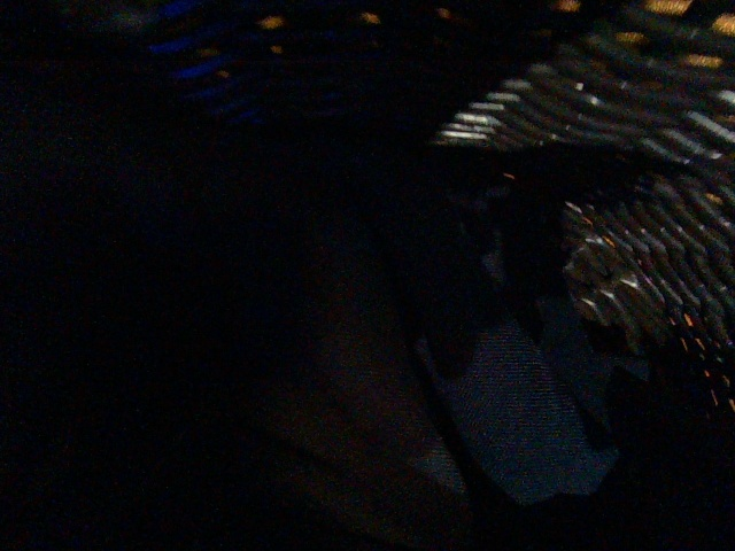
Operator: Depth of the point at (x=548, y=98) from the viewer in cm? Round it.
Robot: 13 centimetres
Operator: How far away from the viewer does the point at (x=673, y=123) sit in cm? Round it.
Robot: 12 centimetres
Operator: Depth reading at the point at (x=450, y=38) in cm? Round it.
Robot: 11 centimetres
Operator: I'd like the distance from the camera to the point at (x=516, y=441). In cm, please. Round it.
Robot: 11 centimetres
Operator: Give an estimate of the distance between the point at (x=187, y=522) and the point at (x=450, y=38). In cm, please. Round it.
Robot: 12 centimetres
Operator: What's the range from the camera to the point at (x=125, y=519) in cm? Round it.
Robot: 6 centimetres
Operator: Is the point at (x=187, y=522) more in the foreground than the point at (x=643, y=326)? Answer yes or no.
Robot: yes
